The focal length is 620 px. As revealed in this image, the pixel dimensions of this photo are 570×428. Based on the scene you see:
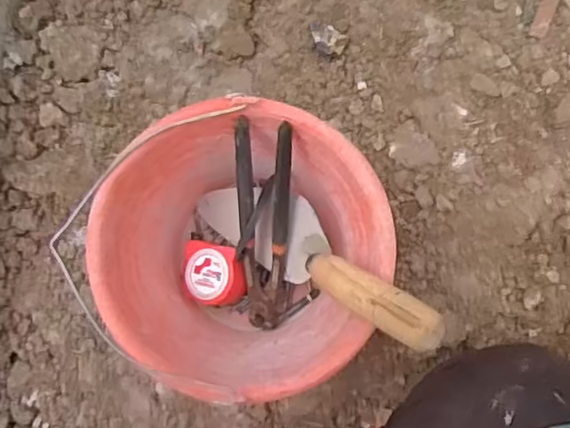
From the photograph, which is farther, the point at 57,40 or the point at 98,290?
the point at 57,40

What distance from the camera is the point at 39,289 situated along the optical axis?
670mm

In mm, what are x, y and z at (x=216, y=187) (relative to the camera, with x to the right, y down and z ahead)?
(-71, -27, 653)

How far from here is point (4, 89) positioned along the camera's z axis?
2.192 feet

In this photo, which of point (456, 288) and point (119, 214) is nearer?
point (119, 214)

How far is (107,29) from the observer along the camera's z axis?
702 millimetres

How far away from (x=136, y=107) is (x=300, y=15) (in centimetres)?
20.8

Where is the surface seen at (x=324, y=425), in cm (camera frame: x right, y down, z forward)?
(4.3, 22.9, 67.1)

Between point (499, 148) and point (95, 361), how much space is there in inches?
18.91

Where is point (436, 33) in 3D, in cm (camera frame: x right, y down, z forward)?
(16.5, -19.7, 67.6)

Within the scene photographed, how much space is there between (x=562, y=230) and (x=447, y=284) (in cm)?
12.8

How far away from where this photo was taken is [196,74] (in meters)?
0.696

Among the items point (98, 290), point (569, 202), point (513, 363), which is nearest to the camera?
point (513, 363)

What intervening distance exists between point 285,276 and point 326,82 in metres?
0.225

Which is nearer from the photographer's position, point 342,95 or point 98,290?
point 98,290

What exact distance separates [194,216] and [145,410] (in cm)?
20.7

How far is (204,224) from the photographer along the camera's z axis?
65.1 cm

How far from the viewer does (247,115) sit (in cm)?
52.0

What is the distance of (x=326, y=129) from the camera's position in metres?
0.509

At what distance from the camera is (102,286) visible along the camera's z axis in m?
0.500

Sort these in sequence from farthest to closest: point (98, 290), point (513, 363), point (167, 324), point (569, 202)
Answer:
point (569, 202) → point (167, 324) → point (98, 290) → point (513, 363)

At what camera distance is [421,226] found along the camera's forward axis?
65.2cm

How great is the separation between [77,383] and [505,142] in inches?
20.33
